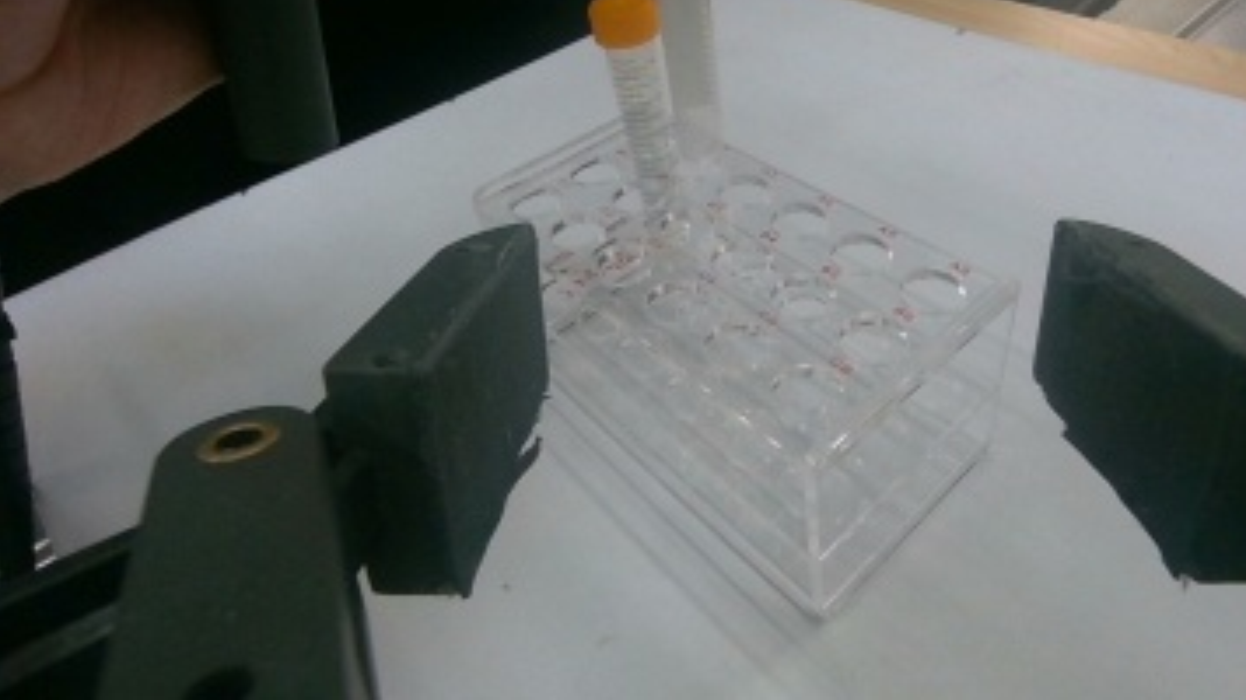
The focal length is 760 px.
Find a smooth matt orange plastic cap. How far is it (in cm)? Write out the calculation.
Position in the image: (621, 8)
Opposite edges: (589, 19), (656, 19)
Apparent span = 656 - 589 = 67 px
Physical span ≈ 2.1 cm
Depth = focal length · physical span / apparent span = 760 · 2.1 / 67 = 23.8 cm
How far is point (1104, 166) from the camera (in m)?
0.354
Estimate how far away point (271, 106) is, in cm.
19.6
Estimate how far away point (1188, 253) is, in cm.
30.4
